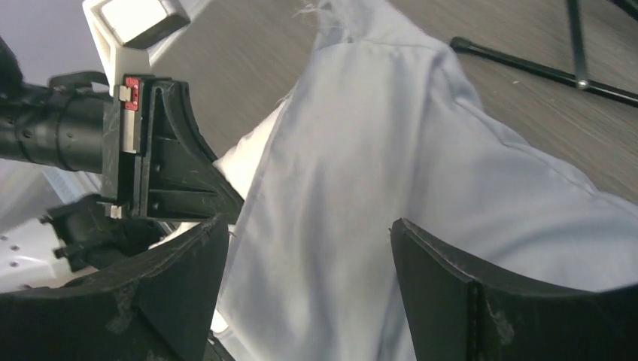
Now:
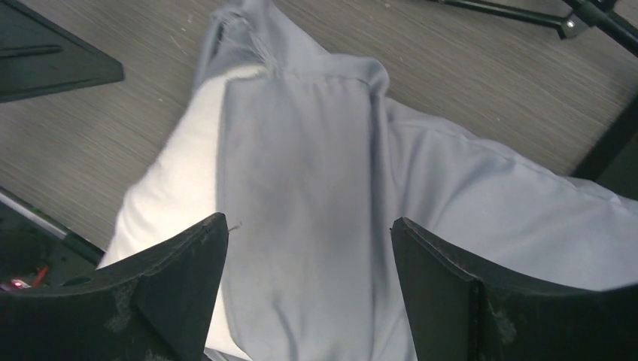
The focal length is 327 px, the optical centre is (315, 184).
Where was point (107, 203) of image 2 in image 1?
hidden
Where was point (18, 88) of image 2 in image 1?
moved
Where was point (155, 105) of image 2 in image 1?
hidden
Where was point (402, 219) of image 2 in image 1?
on the gripper
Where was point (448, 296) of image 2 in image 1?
on the gripper
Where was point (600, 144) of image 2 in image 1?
out of view
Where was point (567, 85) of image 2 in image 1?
out of view
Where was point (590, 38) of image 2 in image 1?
out of view
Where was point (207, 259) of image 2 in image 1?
on the gripper
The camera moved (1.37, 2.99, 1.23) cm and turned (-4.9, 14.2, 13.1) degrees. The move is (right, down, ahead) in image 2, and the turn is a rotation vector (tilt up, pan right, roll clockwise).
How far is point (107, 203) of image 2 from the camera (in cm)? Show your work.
Same point in image 1: hidden, so can't triangulate
Depth by eye ≈ 44.3 cm
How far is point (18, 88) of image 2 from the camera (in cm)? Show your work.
Same point in image 1: it moved, so can't triangulate
Depth by eye ≈ 18.0 cm
